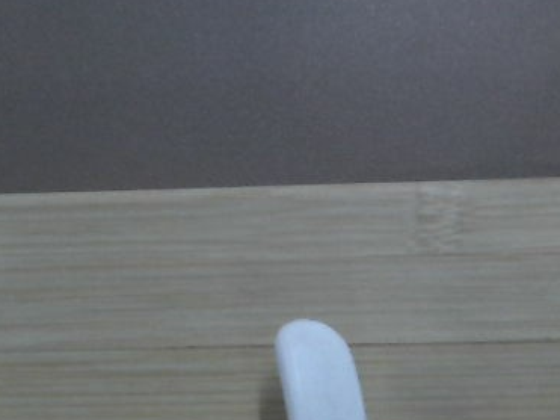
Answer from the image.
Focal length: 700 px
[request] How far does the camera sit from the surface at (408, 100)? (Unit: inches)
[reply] 7.9 inches
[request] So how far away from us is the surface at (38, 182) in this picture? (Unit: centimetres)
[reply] 20.0 centimetres
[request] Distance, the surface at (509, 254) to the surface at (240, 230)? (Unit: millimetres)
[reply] 69 millimetres
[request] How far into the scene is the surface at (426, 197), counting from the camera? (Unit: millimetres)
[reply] 181 millimetres
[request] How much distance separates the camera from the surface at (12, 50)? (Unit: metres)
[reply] 0.205 metres
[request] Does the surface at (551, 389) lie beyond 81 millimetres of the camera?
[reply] yes
